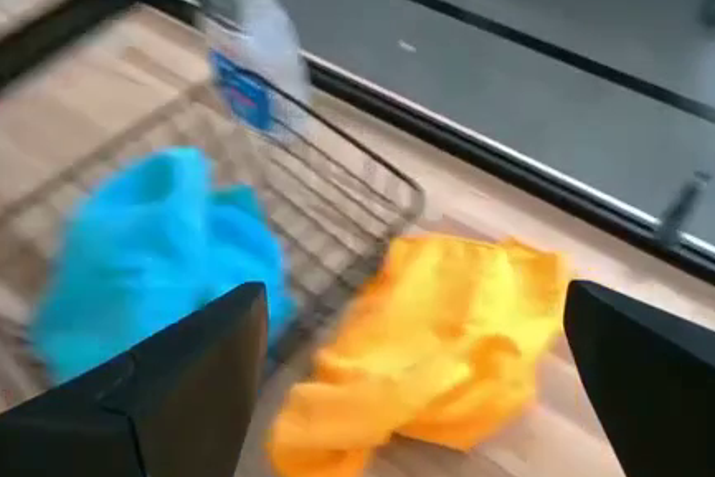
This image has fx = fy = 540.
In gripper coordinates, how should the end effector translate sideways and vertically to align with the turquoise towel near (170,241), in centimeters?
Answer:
15.6 left; 9.9 down
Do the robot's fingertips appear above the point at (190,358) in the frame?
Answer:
yes
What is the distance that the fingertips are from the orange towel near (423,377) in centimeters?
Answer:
30.1
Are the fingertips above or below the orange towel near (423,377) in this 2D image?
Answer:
above
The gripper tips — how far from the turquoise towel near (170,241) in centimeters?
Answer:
31.5
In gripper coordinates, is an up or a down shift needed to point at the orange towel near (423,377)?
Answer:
down
